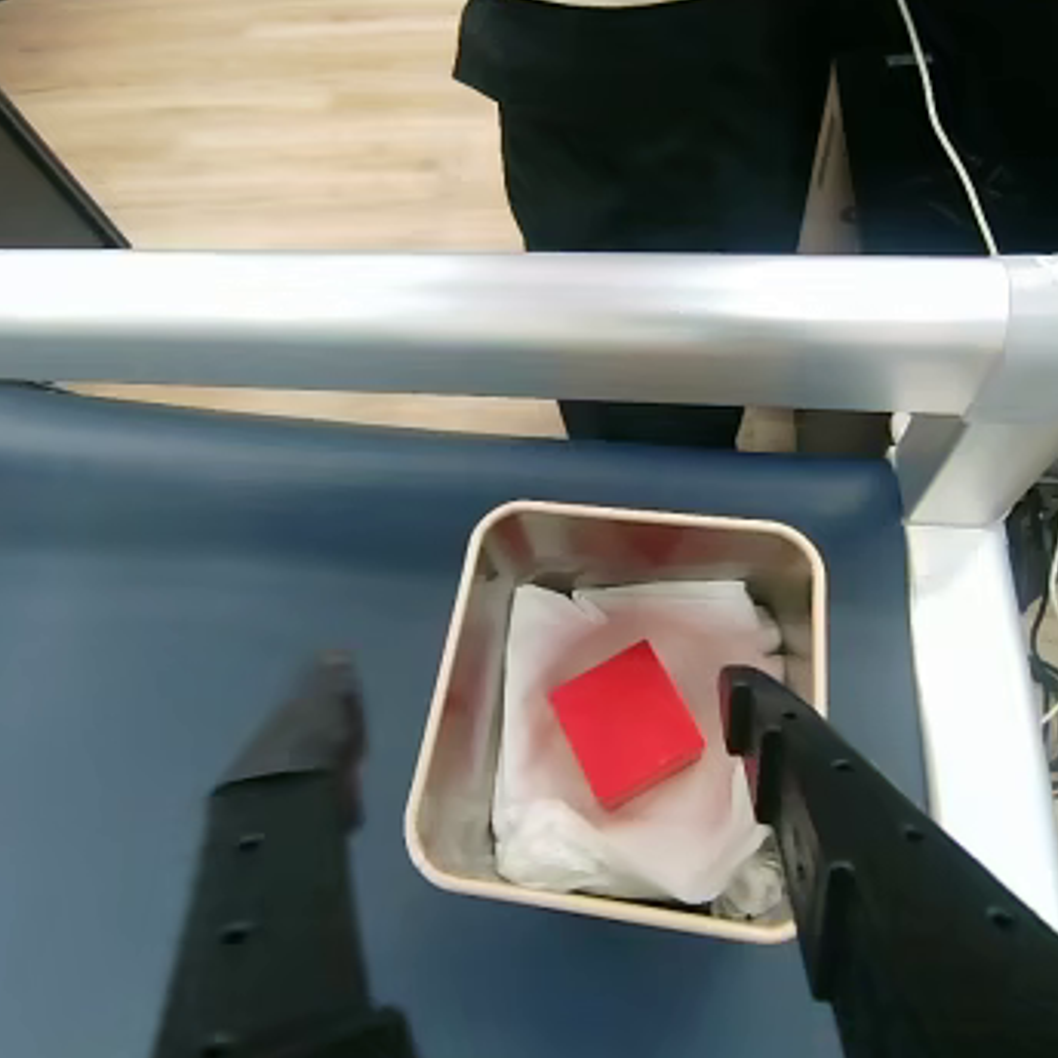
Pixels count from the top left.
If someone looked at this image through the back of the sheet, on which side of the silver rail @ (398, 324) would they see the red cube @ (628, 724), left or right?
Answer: Left.
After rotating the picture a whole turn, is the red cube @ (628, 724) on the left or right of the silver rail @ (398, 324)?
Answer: Right.
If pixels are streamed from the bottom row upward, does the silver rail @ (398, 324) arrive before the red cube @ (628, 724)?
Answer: No.
